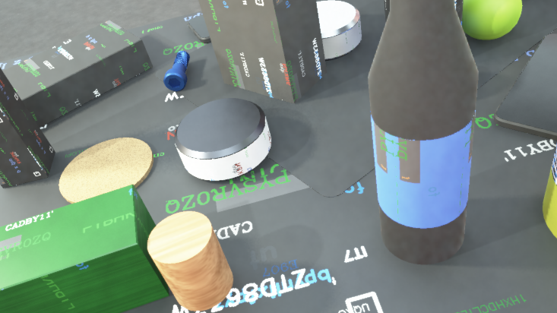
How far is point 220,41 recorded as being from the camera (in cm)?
52.8

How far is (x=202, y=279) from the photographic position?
0.337 metres

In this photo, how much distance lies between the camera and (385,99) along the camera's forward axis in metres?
0.270

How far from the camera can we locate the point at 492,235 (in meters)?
0.357

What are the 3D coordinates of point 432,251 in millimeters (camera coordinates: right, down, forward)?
(105, 64, 339)

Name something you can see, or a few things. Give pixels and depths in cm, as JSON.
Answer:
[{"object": "box", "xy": [77, 71], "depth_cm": 57.9}, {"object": "can", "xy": [223, 139], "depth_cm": 44.1}, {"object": "coaster", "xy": [106, 169], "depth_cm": 49.3}]

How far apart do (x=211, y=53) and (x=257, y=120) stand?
21.3cm

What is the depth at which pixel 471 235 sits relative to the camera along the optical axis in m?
0.360

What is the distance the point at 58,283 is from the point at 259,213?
0.157 m

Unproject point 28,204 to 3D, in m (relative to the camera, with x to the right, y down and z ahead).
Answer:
(-0.234, 0.045, 0.482)

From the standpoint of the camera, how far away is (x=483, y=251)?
34.8cm

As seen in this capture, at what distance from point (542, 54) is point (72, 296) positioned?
1.530 ft

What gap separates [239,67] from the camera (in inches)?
21.15

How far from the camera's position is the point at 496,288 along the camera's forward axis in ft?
1.069
